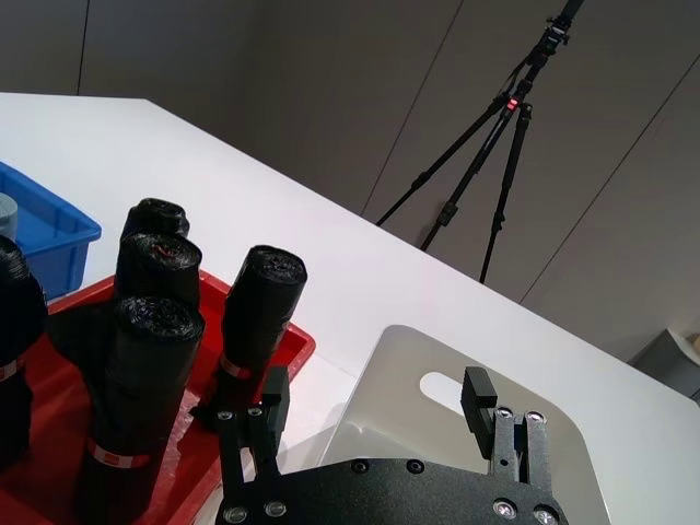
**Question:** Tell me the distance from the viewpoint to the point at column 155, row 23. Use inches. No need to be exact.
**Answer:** 68in

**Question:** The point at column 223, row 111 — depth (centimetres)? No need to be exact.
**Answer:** 236cm

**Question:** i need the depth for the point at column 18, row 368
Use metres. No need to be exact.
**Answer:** 0.25m

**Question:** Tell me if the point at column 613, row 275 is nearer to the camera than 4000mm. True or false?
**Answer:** true

